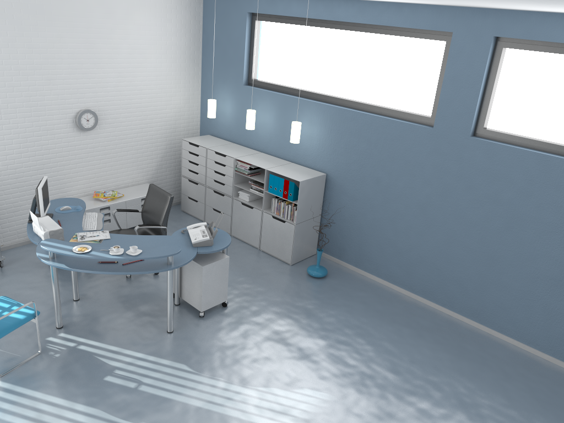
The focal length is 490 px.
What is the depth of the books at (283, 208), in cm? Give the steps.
Edges: (283, 200), (283, 217)
True span ≈ 22.0 cm
Span in pixels = 217 − 200 = 17 px
Depth = focal length × true span / span in pixels = 490 × 22.0 / 17 = 634.1 cm
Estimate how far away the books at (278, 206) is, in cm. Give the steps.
Edges: (278, 197), (276, 215)
True span ≈ 23.2 cm
Span in pixels = √((278 − 276)² + (215 − 197)²) = 18 px
Depth = focal length × true span / span in pixels = 490 × 23.2 / 18 = 631.6 cm
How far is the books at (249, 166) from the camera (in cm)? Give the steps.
Edges: (236, 163), (260, 168)
True span ≈ 32.2 cm
Span in pixels = √((260 − 236)² + (168 − 163)²) = 25 px
Depth = focal length × true span / span in pixels = 490 × 32.2 / 25 = 631.1 cm
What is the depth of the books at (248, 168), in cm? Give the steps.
Edges: (235, 165), (259, 172)
True span ≈ 33.3 cm
Span in pixels = √((259 − 235)² + (172 − 165)²) = 25 px
Depth = focal length × true span / span in pixels = 490 × 33.3 / 25 = 652.7 cm
